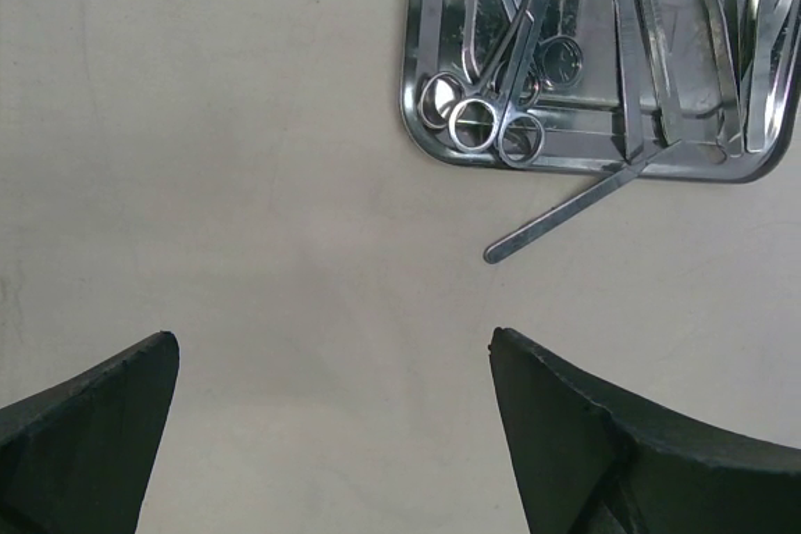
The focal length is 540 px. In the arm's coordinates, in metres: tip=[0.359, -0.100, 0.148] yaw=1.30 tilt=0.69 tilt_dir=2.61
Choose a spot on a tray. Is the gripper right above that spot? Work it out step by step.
Tray: at (576, 110)
Going straight down, the gripper lands at: (290, 249)
Offset right in the image: about 0.155 m
Offset up in the image: about 0.073 m
Image right, in the arm's axes = (cos(yaw), sin(yaw)) = (cos(1.30), sin(1.30)) = (0.267, 0.964)
Image up, in the arm's axes = (-sin(yaw), cos(yaw)) = (-0.964, 0.267)
Move = offset right * image right + offset up * image up = 0.155 * (0.267, 0.964) + 0.073 * (-0.964, 0.267) = (-0.029, 0.169) m
Target = tip + move = (0.359, -0.100) + (-0.029, 0.169) = (0.330, 0.069) m
Length of the move = sqrt((-0.029)^2 + 0.169^2) = 0.171 m
Lined up (within 0.02 m)? 0.171 >= 0.02, so no
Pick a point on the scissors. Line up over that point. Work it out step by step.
Scissors: at (499, 98)
Going straight down, the gripper lands at: (290, 249)
Offset right in the image: about 0.107 m
Offset up in the image: about 0.077 m
Image right, in the arm's axes = (cos(yaw), sin(yaw)) = (cos(1.30), sin(1.30)) = (0.267, 0.964)
Image up, in the arm's axes = (-sin(yaw), cos(yaw)) = (-0.964, 0.267)
Move = offset right * image right + offset up * image up = 0.107 * (0.267, 0.964) + 0.077 * (-0.964, 0.267) = (-0.046, 0.124) m
Target = tip + move = (0.359, -0.100) + (-0.046, 0.124) = (0.313, 0.024) m
Length of the move = sqrt((-0.046)^2 + 0.124^2) = 0.132 m
Lined up to begin with (within 0.02 m)? 0.132 >= 0.02, so no
